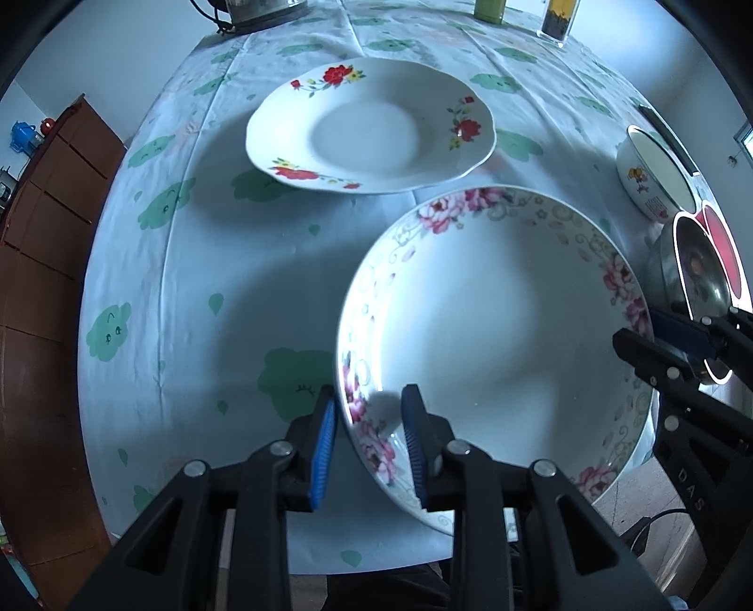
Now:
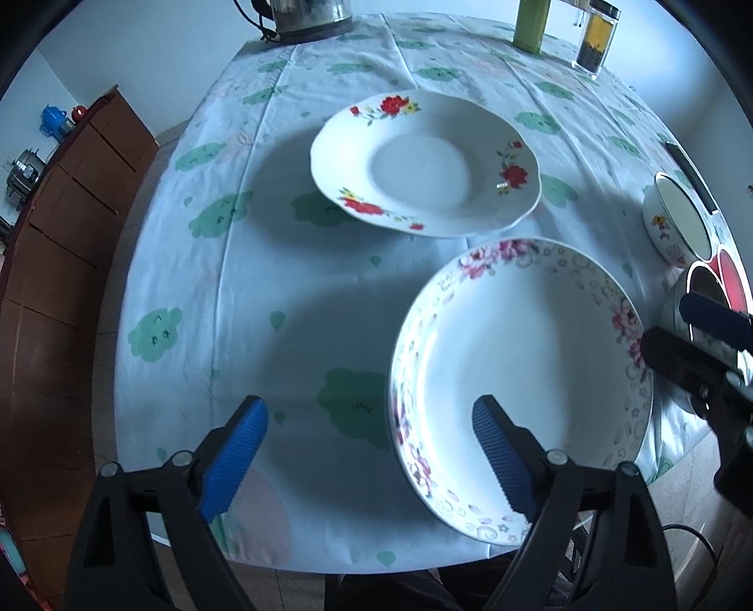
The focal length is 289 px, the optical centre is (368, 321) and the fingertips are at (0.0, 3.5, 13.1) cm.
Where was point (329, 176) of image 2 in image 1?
[264, 149]
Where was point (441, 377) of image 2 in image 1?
[402, 344]
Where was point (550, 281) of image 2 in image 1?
[528, 236]
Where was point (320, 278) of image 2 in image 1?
[260, 255]
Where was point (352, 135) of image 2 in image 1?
[292, 108]
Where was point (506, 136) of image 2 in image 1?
[457, 93]
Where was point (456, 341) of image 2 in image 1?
[420, 302]
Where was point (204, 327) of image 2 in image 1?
[150, 319]
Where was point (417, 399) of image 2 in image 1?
[373, 370]
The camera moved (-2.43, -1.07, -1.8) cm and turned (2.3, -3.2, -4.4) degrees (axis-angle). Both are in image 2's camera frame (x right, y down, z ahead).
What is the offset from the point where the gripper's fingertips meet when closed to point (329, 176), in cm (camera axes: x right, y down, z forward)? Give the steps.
Same point in image 1: (264, 149)
Lens distortion: too large to triangulate
Depth ≈ 18.9 cm
Right of the camera ≈ -2.9 cm
Down from the camera ≈ -10.5 cm
From the fingertips = (right, down, depth) − fingertips = (-2.9, -10.5, 18.9) − (0.0, 3.5, 13.1) = (-2.9, -14.0, 5.8) cm
Between the fingers? no
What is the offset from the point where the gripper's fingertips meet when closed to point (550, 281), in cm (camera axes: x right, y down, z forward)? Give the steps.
Same point in image 1: (528, 236)
Lens distortion: too large to triangulate
Depth ≈ 15.9 cm
Right of the camera ≈ 11.8 cm
Down from the camera ≈ -2.6 cm
From the fingertips = (right, down, depth) − fingertips = (11.8, -2.6, 15.9) − (0.0, 3.5, 13.1) = (11.8, -6.1, 2.8) cm
Between the fingers? no
